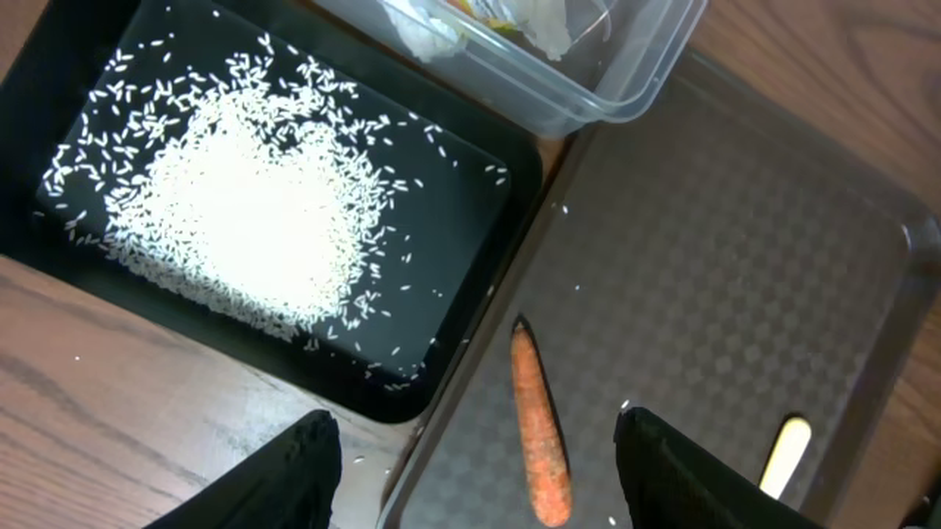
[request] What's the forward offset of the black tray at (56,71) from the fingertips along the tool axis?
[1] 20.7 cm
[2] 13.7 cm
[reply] [1] 20.7 cm
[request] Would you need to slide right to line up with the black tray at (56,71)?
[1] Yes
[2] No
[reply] [2] No
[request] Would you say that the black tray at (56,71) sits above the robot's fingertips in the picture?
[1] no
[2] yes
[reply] [2] yes
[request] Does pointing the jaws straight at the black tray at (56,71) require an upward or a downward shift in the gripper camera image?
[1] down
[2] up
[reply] [2] up
